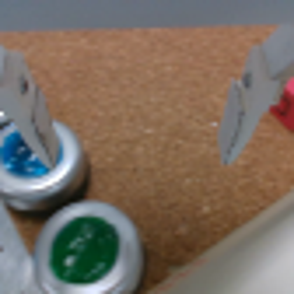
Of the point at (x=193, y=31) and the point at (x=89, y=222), the point at (x=193, y=31) is lower.
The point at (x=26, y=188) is 3.8 centimeters above the tabletop.
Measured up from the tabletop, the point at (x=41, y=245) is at 3.6 centimeters.
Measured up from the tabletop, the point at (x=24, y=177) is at 4.1 centimeters.
